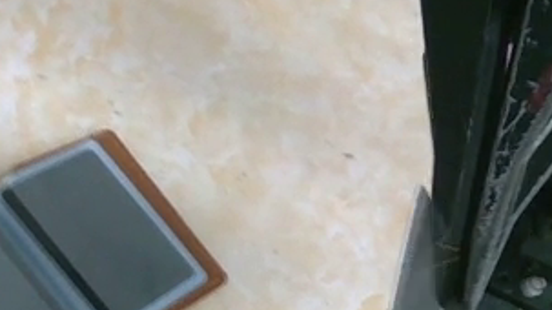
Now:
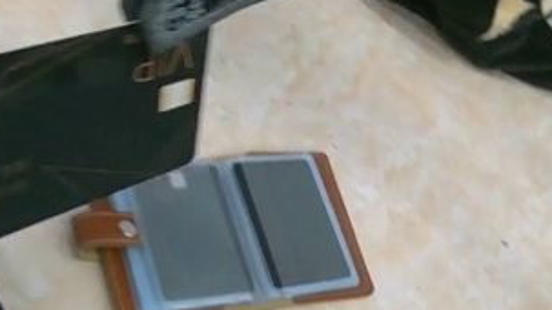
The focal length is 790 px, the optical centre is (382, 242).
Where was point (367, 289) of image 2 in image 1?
[218, 278]
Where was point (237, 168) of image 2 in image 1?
[8, 195]
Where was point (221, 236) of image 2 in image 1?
[20, 293]
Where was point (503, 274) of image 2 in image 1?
[359, 193]
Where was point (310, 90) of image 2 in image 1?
[62, 50]
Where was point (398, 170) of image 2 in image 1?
[203, 114]
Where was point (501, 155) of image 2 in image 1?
[313, 49]
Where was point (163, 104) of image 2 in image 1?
moved
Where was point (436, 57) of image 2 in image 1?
out of view
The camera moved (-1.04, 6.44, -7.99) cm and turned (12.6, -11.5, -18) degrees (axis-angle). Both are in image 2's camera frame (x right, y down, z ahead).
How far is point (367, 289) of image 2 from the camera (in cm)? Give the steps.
In image 1: (218, 278)
Lens distortion: small
Corrected for the turn = (218, 278) rotated by (-12.6, 11.5, 18) degrees = (344, 423)
Parallax in y = 423 - 289 = 134 px
Pixels from centre = 423 - 242 = 181 px
Depth = (focal length * move down - pixels from centre * move ahead) / parallax = (790 * 6.44 - 181 * (-7.99)) / 134 = (5087.6 - (-1446.19)) / 134 = 6533.79 / 134 = 48.8 cm
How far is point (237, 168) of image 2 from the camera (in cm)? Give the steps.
In image 1: (8, 195)
Lens distortion: small
Corrected for the turn = (8, 195) rotated by (-12.6, 11.5, 18) degrees = (190, 282)
Parallax in y = 282 - 168 = 114 px
Pixels from centre = 282 - 242 = 40 px
Depth = (focal length * move down - pixels from centre * move ahead) / parallax = (790 * 6.44 - 40 * (-7.99)) / 114 = (5087.6 - (-319.6)) / 114 = 5407.2 / 114 = 47.4 cm
